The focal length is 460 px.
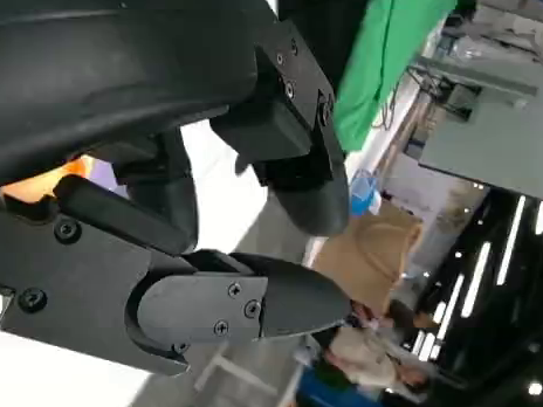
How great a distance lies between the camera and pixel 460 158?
122.9 centimetres

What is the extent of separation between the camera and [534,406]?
4169 mm

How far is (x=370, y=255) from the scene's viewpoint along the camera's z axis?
134.5 cm

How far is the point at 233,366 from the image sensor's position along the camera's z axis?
3.696 meters

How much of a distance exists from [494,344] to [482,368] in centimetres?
33.6

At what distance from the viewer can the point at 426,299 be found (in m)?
6.075

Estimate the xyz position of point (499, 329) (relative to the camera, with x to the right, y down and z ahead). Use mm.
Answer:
(2545, 1415, 5123)

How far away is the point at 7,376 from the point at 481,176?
112.8 centimetres

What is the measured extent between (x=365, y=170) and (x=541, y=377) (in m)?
3.686

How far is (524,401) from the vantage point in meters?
4.250

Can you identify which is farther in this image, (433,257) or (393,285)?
(433,257)

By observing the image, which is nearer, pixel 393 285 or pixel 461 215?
pixel 393 285

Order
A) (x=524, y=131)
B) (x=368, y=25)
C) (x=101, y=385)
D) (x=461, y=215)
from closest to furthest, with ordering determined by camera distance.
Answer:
(x=101, y=385), (x=368, y=25), (x=524, y=131), (x=461, y=215)

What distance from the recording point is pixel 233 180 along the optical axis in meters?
0.672

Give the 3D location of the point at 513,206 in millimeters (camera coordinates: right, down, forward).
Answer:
(2890, 37, 5532)

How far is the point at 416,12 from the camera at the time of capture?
87.3 centimetres

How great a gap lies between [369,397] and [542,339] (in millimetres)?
2280

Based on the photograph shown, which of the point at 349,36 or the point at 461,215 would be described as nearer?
the point at 349,36

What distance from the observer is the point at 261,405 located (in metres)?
4.218

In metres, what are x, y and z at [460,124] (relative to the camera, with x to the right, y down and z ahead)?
(0.529, -0.222, 1.303)

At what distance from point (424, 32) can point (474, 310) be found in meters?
5.231

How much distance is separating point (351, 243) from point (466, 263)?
5.112 meters

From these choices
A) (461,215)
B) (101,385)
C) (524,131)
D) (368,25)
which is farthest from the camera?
(461,215)
